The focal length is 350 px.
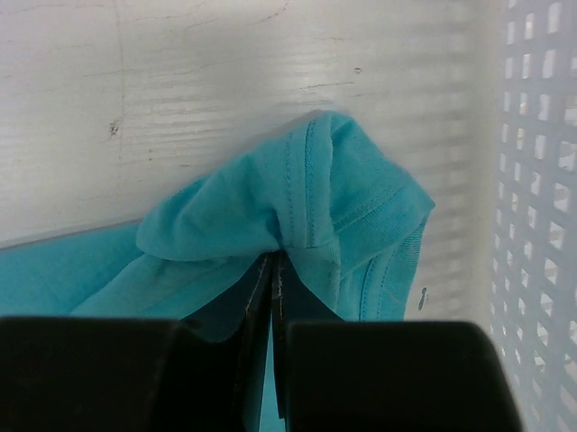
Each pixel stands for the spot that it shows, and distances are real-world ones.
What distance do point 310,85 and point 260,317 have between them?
87 millimetres

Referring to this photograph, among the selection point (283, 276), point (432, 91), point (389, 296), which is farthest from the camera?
point (389, 296)

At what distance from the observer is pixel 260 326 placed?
0.078m

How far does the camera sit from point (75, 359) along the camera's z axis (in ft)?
0.105

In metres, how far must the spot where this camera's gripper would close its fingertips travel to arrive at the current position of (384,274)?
0.048

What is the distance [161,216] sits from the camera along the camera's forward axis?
0.133 metres

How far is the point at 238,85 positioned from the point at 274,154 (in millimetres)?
28

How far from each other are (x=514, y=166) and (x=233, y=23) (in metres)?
0.125

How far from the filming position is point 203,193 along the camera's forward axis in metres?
0.130

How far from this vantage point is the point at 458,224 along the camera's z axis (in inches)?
6.09

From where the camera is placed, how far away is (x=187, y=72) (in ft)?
0.402

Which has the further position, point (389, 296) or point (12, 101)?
point (389, 296)

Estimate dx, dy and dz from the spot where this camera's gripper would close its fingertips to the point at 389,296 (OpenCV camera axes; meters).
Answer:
(0.051, 0.017, 0.006)

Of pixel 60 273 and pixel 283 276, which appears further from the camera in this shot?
pixel 60 273

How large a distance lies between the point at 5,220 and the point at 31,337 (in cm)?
12.9

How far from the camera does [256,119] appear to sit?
13.0cm

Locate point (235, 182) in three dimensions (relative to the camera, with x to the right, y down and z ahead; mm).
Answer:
(-19, -14, 129)

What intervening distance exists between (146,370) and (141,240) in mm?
113

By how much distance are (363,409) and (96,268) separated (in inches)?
5.34

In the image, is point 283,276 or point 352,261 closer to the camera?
point 283,276

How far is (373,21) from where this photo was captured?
12.4cm

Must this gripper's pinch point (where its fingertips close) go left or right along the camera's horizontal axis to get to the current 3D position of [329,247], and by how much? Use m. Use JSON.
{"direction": "right", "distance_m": 0.022}

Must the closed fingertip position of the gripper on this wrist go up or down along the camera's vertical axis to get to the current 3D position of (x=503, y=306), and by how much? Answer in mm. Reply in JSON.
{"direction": "down", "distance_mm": 25}

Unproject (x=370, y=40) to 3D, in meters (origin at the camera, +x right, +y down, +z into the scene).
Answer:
(0.029, -0.065, 0.126)

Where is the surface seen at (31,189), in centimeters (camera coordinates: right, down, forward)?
(-9.5, -1.2, 12.9)

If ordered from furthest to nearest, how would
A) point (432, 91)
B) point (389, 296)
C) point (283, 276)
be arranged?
point (389, 296), point (432, 91), point (283, 276)

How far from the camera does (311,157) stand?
0.128 meters
